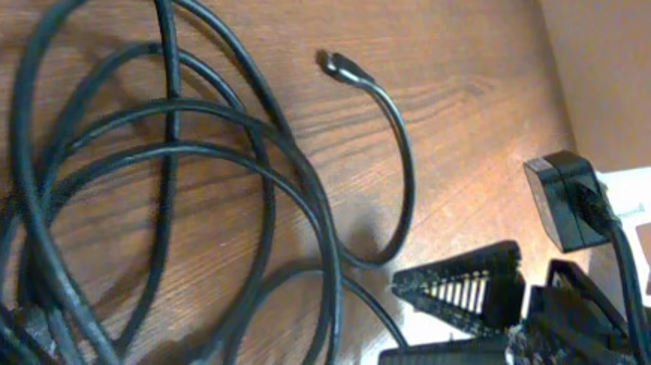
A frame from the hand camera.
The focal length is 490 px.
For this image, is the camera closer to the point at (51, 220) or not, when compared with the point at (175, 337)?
Yep.

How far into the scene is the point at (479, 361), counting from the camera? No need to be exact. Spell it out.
Two hundred eight millimetres.

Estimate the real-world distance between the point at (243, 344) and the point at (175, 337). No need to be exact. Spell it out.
Thirty-seven millimetres.

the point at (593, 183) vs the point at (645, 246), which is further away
The point at (645, 246).

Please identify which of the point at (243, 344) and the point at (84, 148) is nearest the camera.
The point at (84, 148).

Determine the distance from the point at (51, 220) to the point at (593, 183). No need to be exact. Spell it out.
Two hundred twenty-two millimetres.

